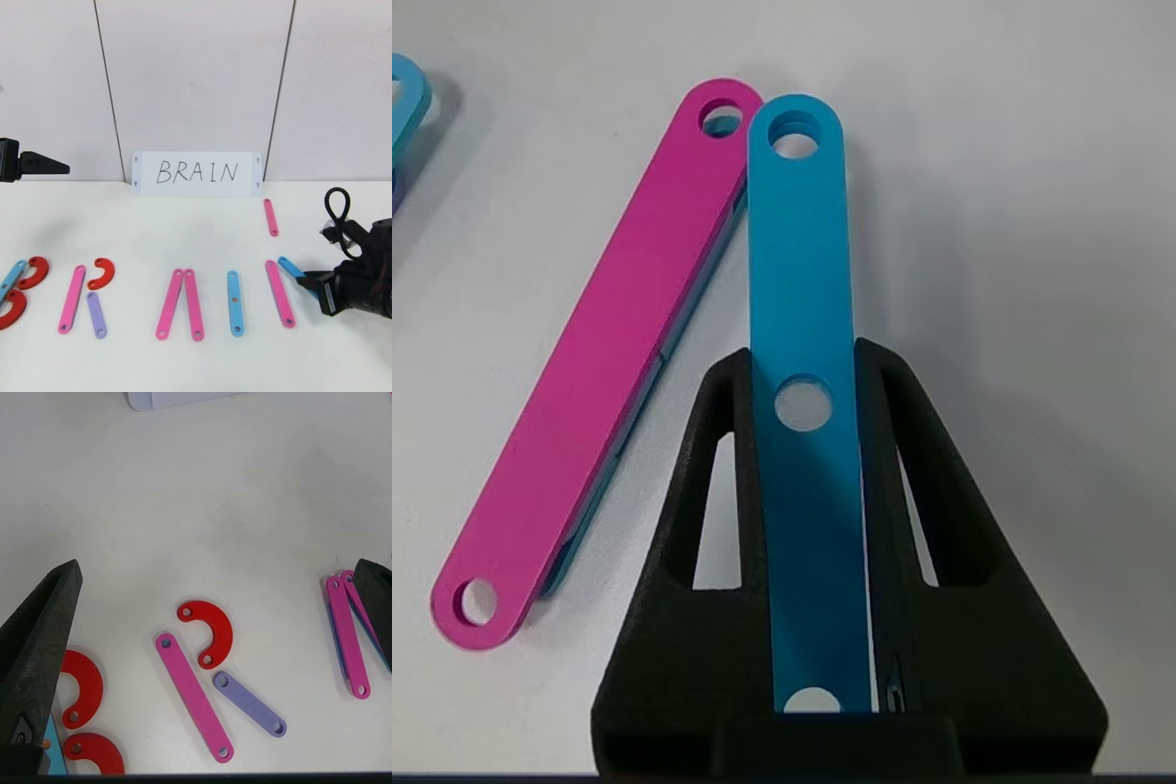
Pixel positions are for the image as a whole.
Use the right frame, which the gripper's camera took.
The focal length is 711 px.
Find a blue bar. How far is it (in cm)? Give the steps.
Location: (797, 240)
Endpoints: (789, 94), (820, 686)
Apparent span = sqrt((820 - 789)^2 + (686 - 94)^2) = 593 px
Actual span ≈ 10.6 cm
Distance from the camera = focal length * actual span / apparent span = 711 * 10.6 / 593 = 12.7 cm
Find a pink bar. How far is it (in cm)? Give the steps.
Location: (591, 369)
Endpoints: (457, 645), (744, 85)
Apparent span = sqrt((744 - 457)^2 + (645 - 85)^2) = 629 px
Actual span ≈ 12.9 cm
Distance from the camera = focal length * actual span / apparent span = 711 * 12.9 / 629 = 14.6 cm
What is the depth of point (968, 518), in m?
0.093
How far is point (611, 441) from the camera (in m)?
0.144
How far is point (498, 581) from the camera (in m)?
0.142
